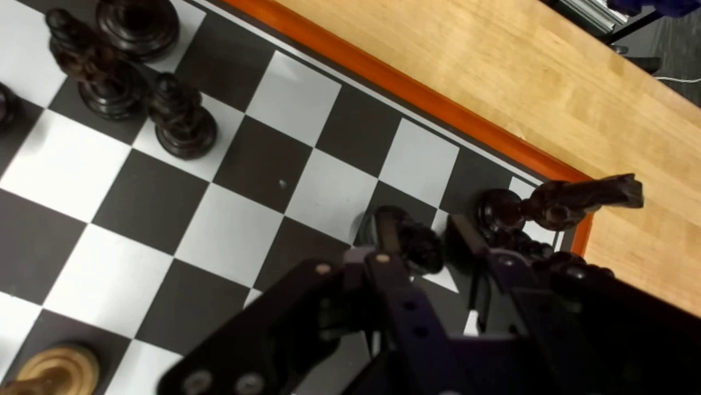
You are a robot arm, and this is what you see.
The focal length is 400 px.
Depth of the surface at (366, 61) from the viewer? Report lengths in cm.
23.3 centimeters.
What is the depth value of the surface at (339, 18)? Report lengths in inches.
9.8 inches.
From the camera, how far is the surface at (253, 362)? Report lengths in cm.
8.4 centimeters.
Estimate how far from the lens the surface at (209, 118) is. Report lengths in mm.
192 millimeters.
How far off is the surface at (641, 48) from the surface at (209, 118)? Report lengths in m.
1.884 meters.
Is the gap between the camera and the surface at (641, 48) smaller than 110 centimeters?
No.
